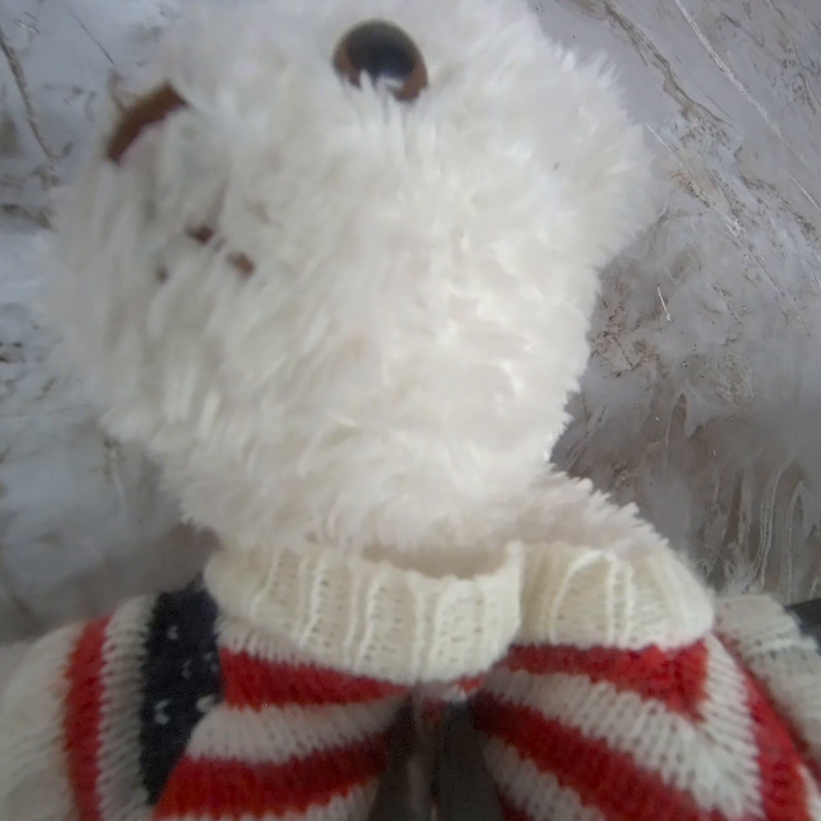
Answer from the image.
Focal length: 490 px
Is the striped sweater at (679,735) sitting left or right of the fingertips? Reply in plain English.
Right.
